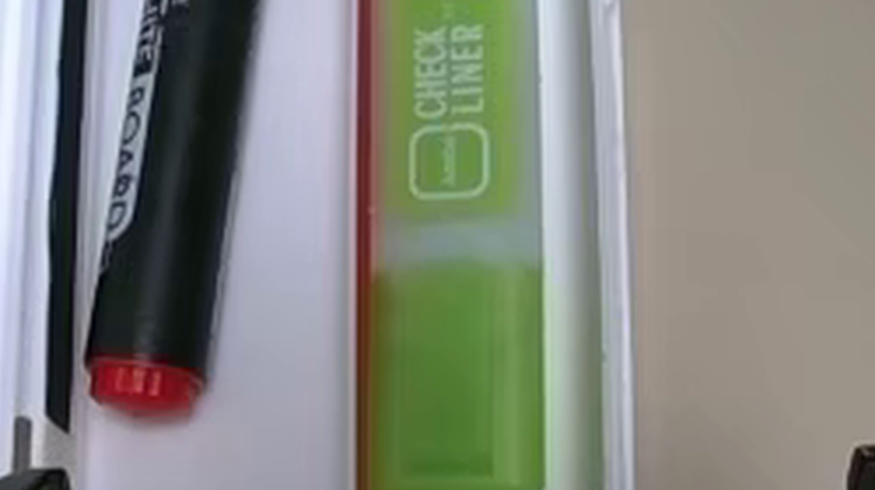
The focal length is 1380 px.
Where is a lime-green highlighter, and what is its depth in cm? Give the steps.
Pixel: (453, 379)
Opposite edges: (376, 166), (537, 166)
Apparent size = 537 - 376 = 161 px
True size ≈ 2.3 cm
Distance = focal length × true size / apparent size = 1380 × 2.3 / 161 = 19.7 cm
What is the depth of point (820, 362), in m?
0.196
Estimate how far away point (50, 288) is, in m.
0.207
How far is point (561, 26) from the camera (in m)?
0.209
